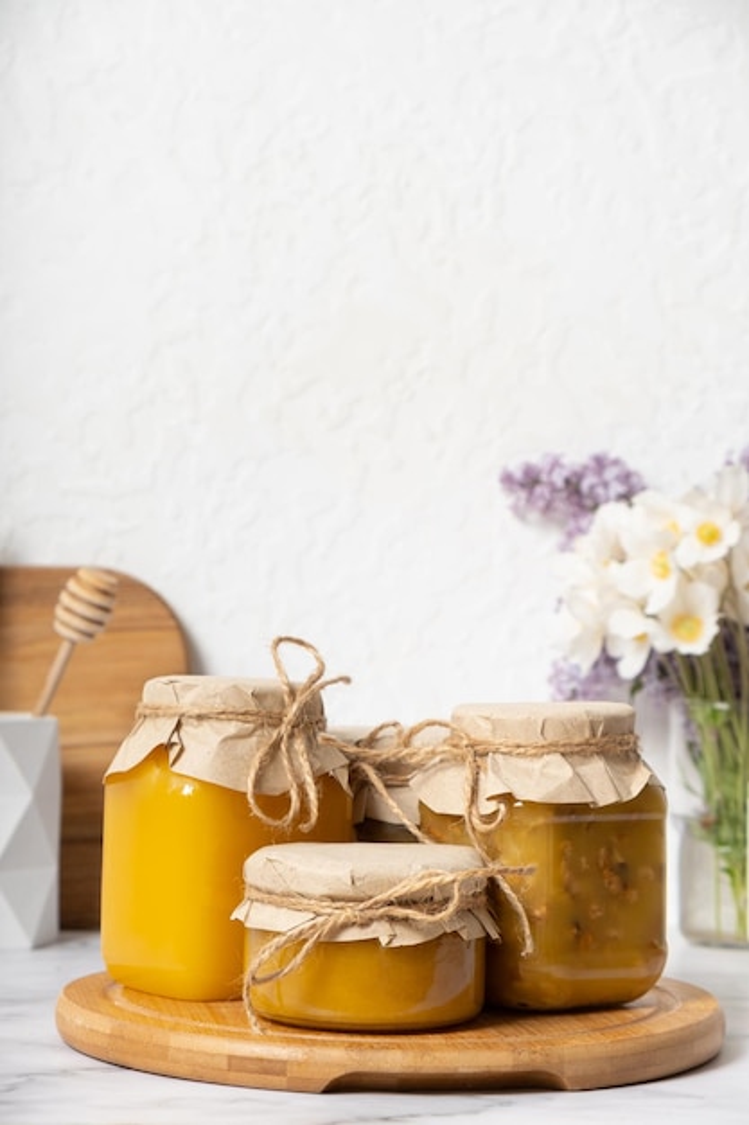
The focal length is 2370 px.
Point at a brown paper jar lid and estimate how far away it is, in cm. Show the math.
Location: (360, 886)
Edges: (245, 885), (484, 890)
Size in pixels = √((484 - 245)² + (890 - 885)²) = 239 px
True size ≈ 9.1 cm
Depth = focal length × true size / size in pixels = 2370 × 9.1 / 239 = 90.2 cm
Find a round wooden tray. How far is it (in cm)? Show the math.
Location: (396, 1059)
Edges: (61, 1032), (719, 1048)
Size in pixels = √((719 - 61)² + (1048 - 1032)²) = 658 px
True size ≈ 25.3 cm
Depth = focal length × true size / size in pixels = 2370 × 25.3 / 658 = 91.1 cm
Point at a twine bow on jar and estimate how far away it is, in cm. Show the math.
Location: (293, 741)
Edges: (284, 827), (302, 640)
Size in pixels = √((302 - 284)² + (827 - 640)²) = 188 px
True size ≈ 7.7 cm
Depth = focal length × true size / size in pixels = 2370 × 7.7 / 188 = 97.1 cm
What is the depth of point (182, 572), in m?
1.32
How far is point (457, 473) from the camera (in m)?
1.31
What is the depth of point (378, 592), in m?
1.31
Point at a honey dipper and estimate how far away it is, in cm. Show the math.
Location: (78, 620)
Edges: (36, 714), (101, 570)
Size in pixels = √((101 - 36)² + (714 - 570)²) = 158 px
True size ≈ 8.0 cm
Depth = focal length × true size / size in pixels = 2370 × 8.0 / 158 = 120.0 cm
